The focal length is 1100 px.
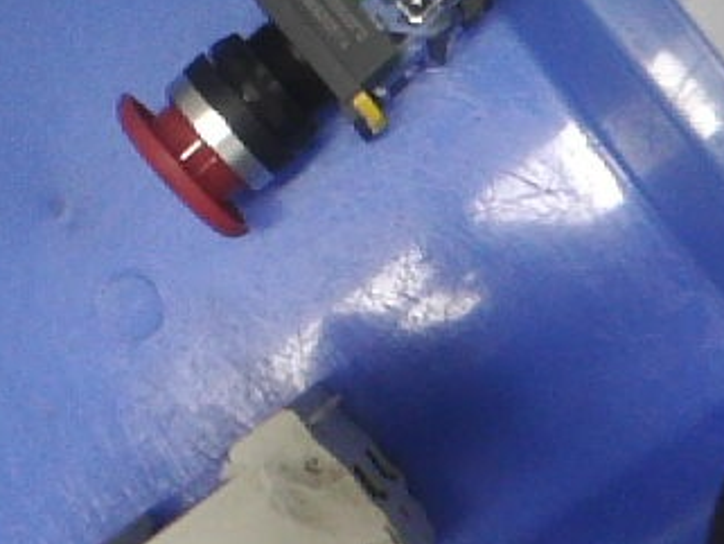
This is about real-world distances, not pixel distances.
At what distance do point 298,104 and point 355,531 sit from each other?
8.6cm

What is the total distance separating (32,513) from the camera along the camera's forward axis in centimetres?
25.8

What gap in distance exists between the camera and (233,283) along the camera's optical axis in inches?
9.88

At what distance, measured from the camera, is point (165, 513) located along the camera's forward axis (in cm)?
25.2

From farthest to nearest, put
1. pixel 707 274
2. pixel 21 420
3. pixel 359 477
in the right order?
pixel 21 420 → pixel 707 274 → pixel 359 477

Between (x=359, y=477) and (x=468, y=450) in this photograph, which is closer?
(x=359, y=477)

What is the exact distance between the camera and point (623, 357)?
9.42 inches

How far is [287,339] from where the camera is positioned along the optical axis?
249 millimetres

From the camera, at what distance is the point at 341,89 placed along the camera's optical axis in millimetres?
219

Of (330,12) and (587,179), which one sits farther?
(587,179)

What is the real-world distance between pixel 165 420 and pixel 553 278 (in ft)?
0.306

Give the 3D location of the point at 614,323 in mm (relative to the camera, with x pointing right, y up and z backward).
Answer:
(54, -11, -240)

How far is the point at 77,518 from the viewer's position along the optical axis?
25.6 cm

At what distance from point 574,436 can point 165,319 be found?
0.095 meters

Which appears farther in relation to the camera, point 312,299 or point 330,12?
point 312,299

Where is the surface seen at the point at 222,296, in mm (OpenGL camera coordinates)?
(-32, -6, -251)

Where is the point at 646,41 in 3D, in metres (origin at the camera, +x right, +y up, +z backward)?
(0.053, 0.043, -0.212)

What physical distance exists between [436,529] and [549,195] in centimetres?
7.7

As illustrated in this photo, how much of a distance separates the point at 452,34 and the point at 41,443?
13.2cm

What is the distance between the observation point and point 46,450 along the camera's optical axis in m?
0.258

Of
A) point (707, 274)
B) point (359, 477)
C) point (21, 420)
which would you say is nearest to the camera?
point (359, 477)

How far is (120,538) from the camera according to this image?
230 mm
